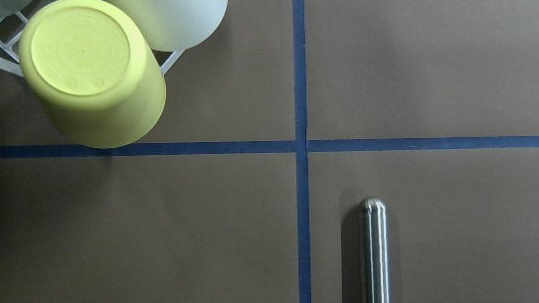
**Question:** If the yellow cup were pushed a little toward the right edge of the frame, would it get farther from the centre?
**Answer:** no

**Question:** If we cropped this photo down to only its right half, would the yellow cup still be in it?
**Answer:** no

